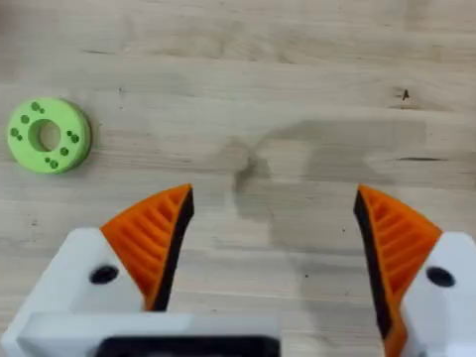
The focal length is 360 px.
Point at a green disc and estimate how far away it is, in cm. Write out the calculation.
Pixel: (43, 110)
Opposite edges: (7, 135), (90, 135)
Size in pixels = 90 - 7 = 83 px
Actual size: about 9.3 cm
Distance = focal length * actual size / size in pixels = 360 * 9.3 / 83 = 40.3 cm
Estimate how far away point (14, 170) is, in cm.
43.8
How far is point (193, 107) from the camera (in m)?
0.431
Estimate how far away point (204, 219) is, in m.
0.437
